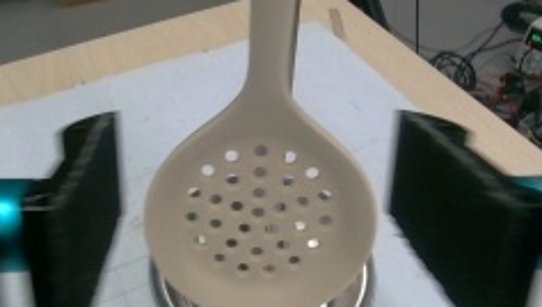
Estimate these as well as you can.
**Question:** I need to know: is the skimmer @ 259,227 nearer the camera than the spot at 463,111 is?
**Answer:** yes

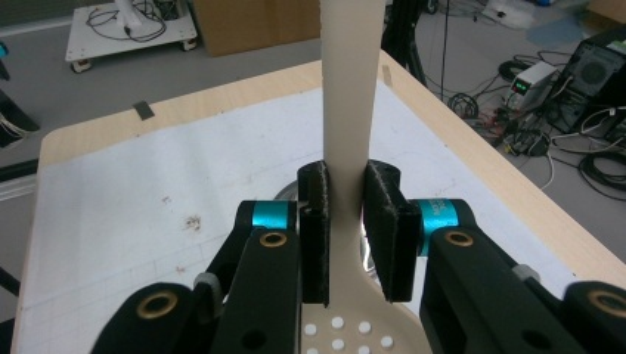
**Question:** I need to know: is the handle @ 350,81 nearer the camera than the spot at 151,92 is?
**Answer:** yes

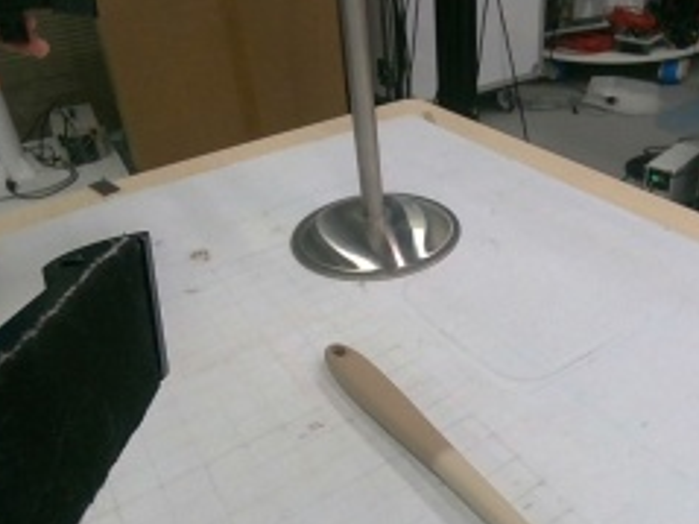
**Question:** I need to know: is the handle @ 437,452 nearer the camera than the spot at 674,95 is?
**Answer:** yes

